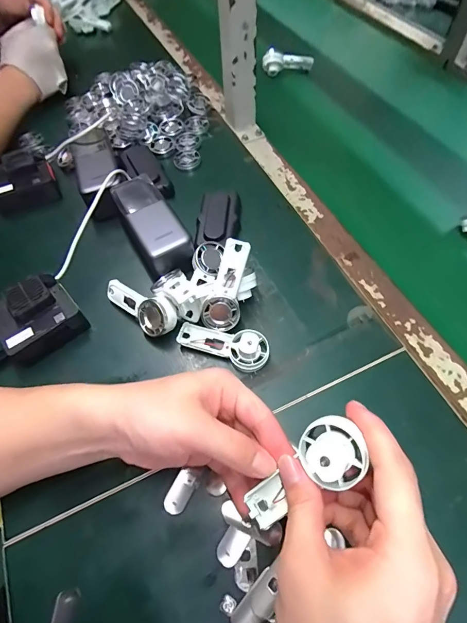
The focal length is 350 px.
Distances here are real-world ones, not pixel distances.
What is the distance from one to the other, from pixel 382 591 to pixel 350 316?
0.853ft

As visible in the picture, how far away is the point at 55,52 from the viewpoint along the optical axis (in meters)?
0.58

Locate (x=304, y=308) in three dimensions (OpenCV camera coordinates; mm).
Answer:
(78, -3, 385)

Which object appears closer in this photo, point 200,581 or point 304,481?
point 304,481

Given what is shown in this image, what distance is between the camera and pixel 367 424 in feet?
0.67

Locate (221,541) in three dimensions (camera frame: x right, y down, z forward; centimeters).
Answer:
(-0.9, 18.4, 27.8)

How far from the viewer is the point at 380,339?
361 millimetres

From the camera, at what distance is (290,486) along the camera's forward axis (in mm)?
213

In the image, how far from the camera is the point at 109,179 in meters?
0.43

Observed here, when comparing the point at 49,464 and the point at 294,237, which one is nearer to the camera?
the point at 49,464

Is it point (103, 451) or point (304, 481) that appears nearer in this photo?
point (304, 481)

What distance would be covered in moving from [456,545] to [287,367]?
0.629 feet

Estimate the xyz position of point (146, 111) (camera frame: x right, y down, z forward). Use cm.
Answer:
(-13.7, -31.7, 55.0)

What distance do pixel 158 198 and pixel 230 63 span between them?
0.23 metres

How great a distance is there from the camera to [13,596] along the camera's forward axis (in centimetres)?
27.1

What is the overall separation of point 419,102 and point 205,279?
668 mm

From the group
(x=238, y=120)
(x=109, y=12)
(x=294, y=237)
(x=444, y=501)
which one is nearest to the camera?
(x=444, y=501)

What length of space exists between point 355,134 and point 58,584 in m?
0.89

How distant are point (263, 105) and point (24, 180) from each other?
49.1 centimetres

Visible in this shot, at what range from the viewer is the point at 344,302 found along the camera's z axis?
1.265 feet

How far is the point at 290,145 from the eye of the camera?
31.58 inches

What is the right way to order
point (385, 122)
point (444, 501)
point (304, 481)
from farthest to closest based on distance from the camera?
point (385, 122) > point (444, 501) > point (304, 481)

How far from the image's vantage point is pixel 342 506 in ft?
0.74
